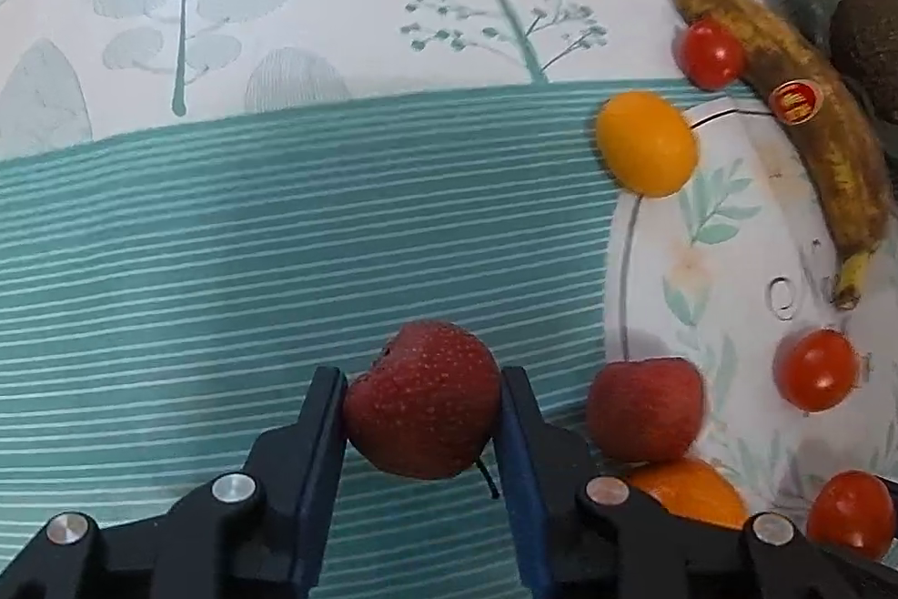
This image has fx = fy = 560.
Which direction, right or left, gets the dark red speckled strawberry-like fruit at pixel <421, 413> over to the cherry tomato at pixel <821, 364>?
right
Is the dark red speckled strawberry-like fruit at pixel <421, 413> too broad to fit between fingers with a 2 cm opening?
yes
